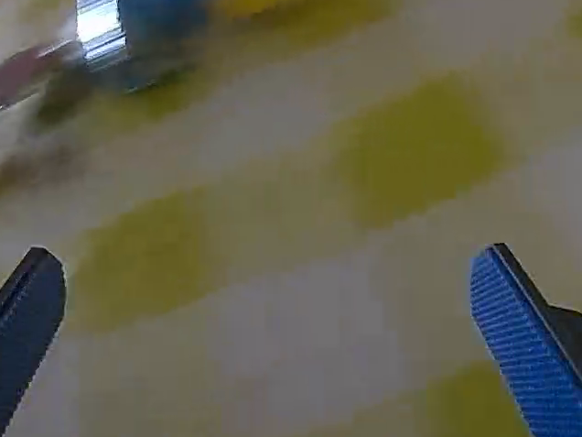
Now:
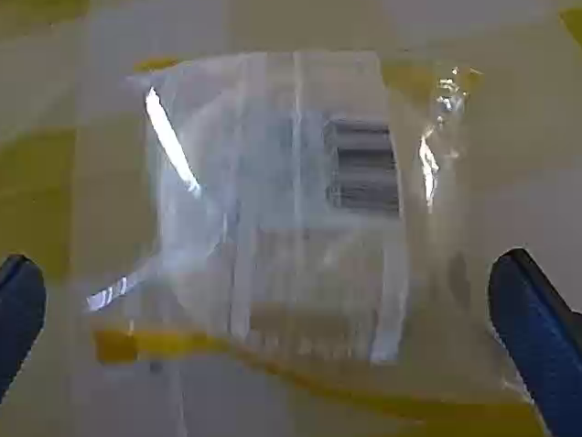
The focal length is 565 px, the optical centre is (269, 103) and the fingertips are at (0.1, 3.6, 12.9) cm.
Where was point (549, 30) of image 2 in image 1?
[560, 35]
